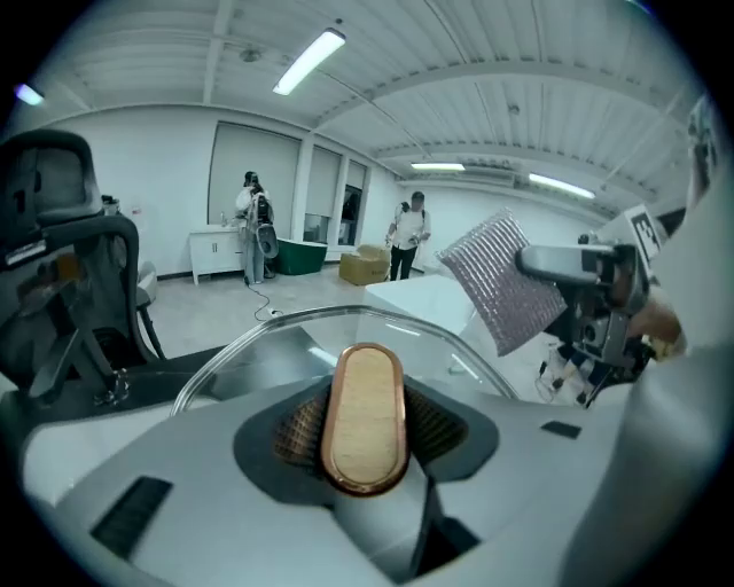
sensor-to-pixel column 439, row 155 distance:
9.5 feet.
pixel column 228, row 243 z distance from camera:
6.8 feet.
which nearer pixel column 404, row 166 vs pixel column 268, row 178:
Pixel column 268, row 178.
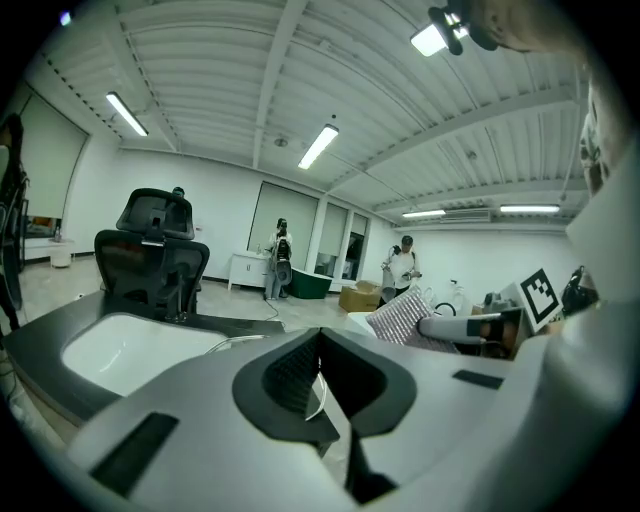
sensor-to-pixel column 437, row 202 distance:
9.4 feet.
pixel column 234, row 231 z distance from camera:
10.4 feet.
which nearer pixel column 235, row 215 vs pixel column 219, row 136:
Pixel column 219, row 136.
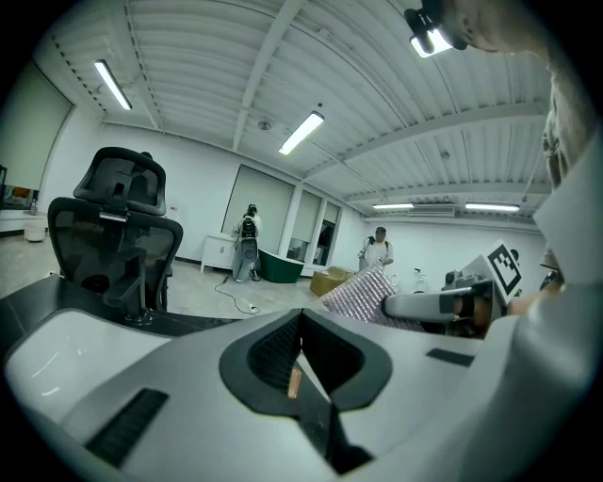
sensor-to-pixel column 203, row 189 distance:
9.0 feet.
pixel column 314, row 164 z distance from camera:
10.5 feet.
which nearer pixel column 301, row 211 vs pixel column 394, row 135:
Pixel column 394, row 135.
